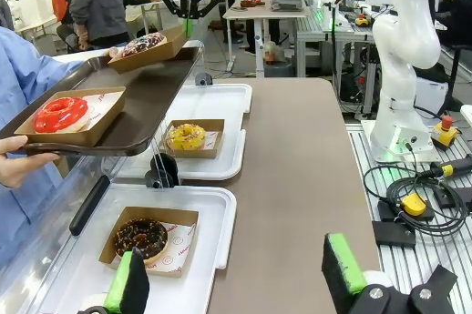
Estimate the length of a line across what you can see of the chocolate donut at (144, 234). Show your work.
Real size ≈ 9.0 cm
Edges: (114, 239), (167, 239)
Apparent size = 167 - 114 = 53 px
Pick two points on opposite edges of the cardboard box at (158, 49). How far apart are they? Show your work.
Real size ≈ 14.9 cm
Edges: (119, 72), (184, 34)
Apparent size = sqrt((184 - 119)^2 + (72 - 34)^2) = 75 px
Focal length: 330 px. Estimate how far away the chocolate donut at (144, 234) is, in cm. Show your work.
Depth = focal length * real size / apparent size = 330 * 9.0 / 53 = 56.0 cm
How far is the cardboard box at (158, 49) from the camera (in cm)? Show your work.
Depth = focal length * real size / apparent size = 330 * 14.9 / 75 = 65.6 cm
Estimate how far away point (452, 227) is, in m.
0.598
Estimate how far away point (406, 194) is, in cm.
74.7
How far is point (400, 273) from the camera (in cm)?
57.9
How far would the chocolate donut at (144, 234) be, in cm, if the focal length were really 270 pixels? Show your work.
Depth = focal length * real size / apparent size = 270 * 9.0 / 53 = 45.8 cm
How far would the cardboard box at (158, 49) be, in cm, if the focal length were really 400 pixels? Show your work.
Depth = focal length * real size / apparent size = 400 * 14.9 / 75 = 79.5 cm
